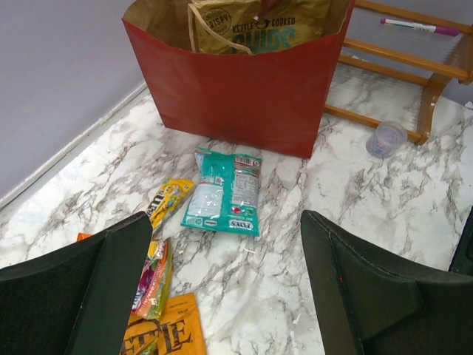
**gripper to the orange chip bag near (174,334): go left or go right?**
left

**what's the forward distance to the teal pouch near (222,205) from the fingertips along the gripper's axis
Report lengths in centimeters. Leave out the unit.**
21.8

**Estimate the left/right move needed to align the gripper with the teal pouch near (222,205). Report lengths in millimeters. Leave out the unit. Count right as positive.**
-20

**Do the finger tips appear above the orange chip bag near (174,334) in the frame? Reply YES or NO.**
YES

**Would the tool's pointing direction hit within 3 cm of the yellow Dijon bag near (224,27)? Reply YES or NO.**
NO

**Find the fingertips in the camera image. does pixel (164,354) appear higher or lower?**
lower

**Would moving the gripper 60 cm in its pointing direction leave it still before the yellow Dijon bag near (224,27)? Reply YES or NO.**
NO

